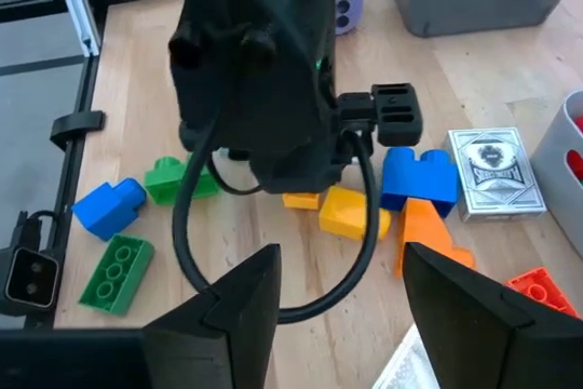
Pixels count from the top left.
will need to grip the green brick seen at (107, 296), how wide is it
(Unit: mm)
37 mm.
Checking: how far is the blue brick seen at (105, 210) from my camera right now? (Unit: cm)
30.9 cm.
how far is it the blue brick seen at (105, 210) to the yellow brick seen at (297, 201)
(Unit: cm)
17.2 cm.
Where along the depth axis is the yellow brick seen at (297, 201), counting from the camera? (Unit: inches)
12.5 in.
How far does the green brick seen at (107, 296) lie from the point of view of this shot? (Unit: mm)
280 mm.
